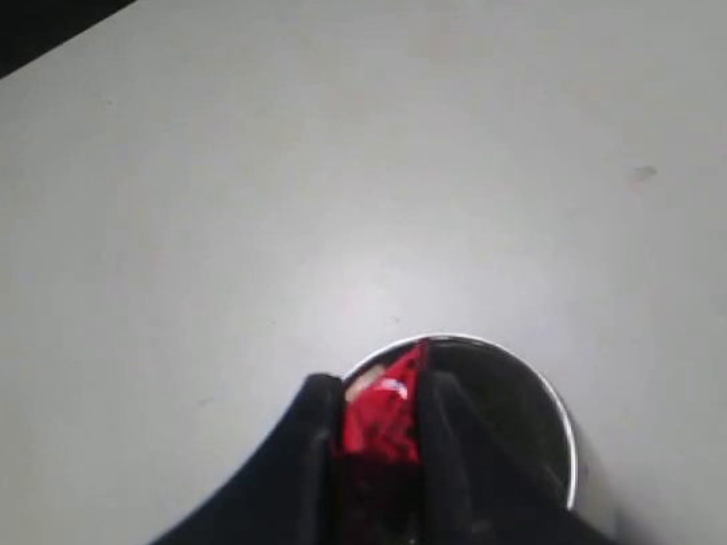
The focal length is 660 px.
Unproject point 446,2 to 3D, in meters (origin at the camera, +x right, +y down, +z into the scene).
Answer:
(0.051, -0.164, 0.396)

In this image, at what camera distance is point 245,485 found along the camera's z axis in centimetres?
8.1

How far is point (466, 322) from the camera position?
26.3cm

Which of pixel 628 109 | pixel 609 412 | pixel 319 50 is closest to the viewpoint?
pixel 609 412

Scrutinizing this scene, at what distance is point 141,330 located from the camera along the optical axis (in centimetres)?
32.7

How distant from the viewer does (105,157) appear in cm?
43.1

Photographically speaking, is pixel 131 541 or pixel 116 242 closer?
pixel 131 541

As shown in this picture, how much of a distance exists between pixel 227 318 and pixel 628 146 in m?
0.195

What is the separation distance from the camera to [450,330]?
263 millimetres

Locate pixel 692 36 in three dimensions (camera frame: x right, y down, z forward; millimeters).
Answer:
(155, -111, 307)

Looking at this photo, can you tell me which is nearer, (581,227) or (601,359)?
(601,359)

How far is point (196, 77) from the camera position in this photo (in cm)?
45.1

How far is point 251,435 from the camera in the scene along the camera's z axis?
270 mm

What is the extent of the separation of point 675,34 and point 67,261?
1.117 feet

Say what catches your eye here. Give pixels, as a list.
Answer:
- single red candy [383,420]

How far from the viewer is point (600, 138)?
0.292m

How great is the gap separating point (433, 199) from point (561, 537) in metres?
0.247

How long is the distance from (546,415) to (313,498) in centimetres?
9.1
